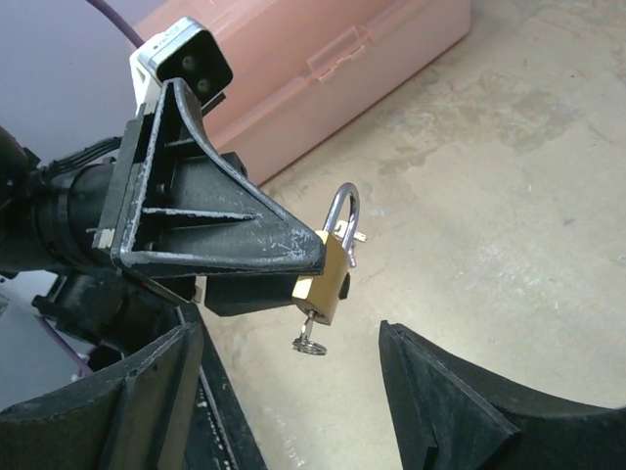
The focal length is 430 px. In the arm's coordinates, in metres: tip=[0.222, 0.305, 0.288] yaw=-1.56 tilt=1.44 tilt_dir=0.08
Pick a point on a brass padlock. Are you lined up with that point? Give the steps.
Brass padlock: pixel (318, 293)
Where the gripper would land if lowered vertically: (431, 443)
Gap right in the image ≈ 0.001 m
Gap up in the image ≈ 0.019 m
Image right, in the arm's axes = (cos(yaw), sin(yaw)) = (cos(-1.56), sin(-1.56)) = (0.011, -1.000)
Image up, in the arm's axes = (-sin(yaw), cos(yaw)) = (1.000, 0.011)
Move = gap right × image right + gap up × image up = 0.001 × (0.011, -1.000) + 0.019 × (1.000, 0.011) = (0.019, -0.001) m
New position = tip + move = (0.222, 0.305) + (0.019, -0.001) = (0.241, 0.304) m
Length of the move = √(0.019² + (-0.001)²) = 0.019 m
Lined up (within 0.02 m)? 0.019 < 0.02, so yes
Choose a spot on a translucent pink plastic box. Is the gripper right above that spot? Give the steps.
Translucent pink plastic box: pixel (321, 54)
Where the gripper would land if lowered vertically: (431, 443)
Gap right in the image ≈ -0.033 m
Gap up in the image ≈ 0.394 m
Image right, in the arm's axes = (cos(yaw), sin(yaw)) = (cos(-1.56), sin(-1.56)) = (0.011, -1.000)
Image up, in the arm's axes = (-sin(yaw), cos(yaw)) = (1.000, 0.011)
Move = gap right × image right + gap up × image up = -0.033 × (0.011, -1.000) + 0.394 × (1.000, 0.011) = (0.394, 0.037) m
New position = tip + move = (0.222, 0.305) + (0.394, 0.037) = (0.616, 0.342) m
Length of the move = √(0.394² + 0.037²) = 0.396 m
Lined up (within 0.02 m)? 0.396 ≥ 0.02, so no
